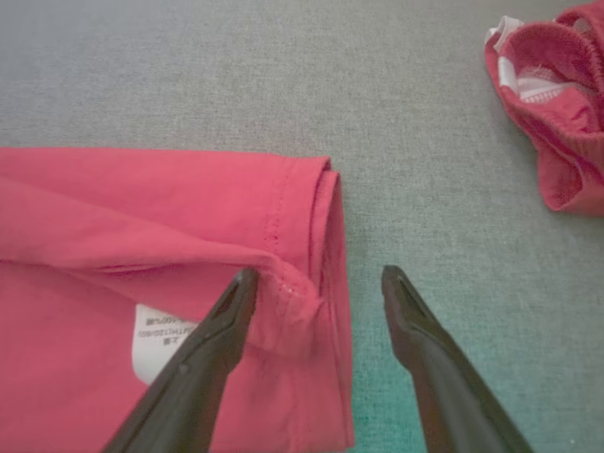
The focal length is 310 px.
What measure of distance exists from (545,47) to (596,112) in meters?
0.047

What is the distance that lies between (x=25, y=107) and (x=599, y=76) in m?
0.315

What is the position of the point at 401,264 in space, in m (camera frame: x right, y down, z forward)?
(0.045, 0.017, 0.137)

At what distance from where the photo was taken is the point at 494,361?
4.66 inches

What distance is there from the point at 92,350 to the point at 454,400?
0.132m

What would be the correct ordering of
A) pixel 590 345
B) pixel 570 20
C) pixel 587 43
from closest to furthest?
pixel 590 345 < pixel 587 43 < pixel 570 20

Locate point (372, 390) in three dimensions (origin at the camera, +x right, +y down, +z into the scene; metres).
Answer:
(0.028, 0.065, 0.116)

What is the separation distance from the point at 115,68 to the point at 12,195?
0.115 metres

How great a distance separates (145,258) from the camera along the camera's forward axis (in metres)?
0.115

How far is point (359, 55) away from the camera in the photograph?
20.6 cm

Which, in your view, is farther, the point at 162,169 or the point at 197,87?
the point at 197,87

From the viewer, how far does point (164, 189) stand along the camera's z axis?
140mm

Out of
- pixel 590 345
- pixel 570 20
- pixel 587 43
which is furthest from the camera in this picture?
pixel 570 20

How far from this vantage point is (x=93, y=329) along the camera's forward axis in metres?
0.126

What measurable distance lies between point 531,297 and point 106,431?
0.593 feet

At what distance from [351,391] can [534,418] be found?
7.3 centimetres

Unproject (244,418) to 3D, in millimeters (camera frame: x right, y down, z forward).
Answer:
(-21, 70, 109)

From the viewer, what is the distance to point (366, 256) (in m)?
0.139

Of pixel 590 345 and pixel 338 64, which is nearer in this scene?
pixel 590 345

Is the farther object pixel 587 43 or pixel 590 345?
pixel 587 43

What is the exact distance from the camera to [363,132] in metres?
0.172

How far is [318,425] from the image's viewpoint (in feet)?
0.348

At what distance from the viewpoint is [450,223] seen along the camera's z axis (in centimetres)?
14.6
